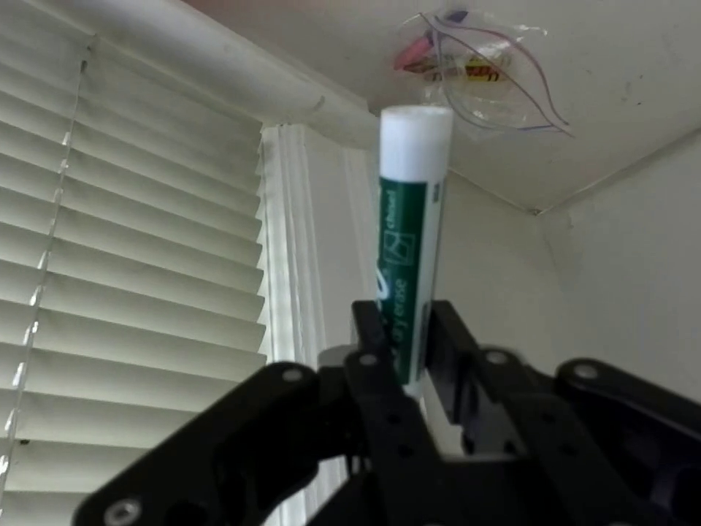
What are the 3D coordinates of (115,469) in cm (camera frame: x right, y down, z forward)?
(-10.9, 9.6, 24.0)

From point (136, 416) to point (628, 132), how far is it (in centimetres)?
57.4

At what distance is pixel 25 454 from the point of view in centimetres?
21.6

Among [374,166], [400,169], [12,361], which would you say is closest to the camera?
[400,169]

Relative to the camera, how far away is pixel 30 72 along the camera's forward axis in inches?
11.19

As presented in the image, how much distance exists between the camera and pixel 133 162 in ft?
1.016

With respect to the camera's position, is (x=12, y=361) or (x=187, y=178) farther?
(x=187, y=178)

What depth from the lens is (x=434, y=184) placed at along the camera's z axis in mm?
139

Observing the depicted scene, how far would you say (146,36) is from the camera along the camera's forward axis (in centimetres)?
33.9

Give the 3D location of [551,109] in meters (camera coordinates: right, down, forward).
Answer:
(0.200, -0.153, 0.555)

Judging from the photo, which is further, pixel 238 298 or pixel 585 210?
pixel 585 210

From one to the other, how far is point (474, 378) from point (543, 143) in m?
0.530

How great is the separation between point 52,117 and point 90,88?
36 mm

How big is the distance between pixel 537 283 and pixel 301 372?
559mm

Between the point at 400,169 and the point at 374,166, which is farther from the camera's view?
the point at 374,166

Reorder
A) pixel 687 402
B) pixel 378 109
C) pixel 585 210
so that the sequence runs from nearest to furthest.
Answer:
1. pixel 687 402
2. pixel 378 109
3. pixel 585 210

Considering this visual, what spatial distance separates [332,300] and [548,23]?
12.10 inches

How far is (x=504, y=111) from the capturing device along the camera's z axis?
21.54 inches

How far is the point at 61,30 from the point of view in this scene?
1.011 feet

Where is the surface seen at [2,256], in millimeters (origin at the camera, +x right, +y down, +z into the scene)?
(-163, -3, 239)

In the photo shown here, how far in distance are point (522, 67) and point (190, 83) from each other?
0.996 feet

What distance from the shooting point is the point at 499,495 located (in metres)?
0.089

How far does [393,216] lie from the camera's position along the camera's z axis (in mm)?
143
